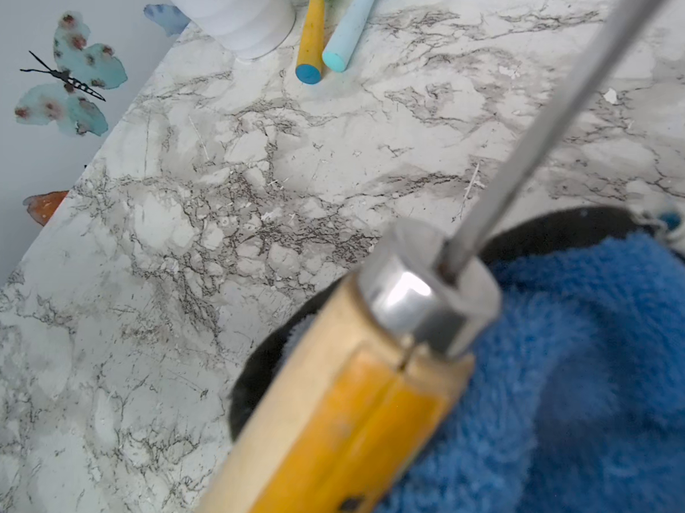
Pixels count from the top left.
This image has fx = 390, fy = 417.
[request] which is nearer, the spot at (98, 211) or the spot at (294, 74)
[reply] spot at (294, 74)
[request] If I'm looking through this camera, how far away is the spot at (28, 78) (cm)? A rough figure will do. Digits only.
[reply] 55
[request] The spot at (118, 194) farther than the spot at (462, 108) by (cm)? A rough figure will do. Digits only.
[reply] 20
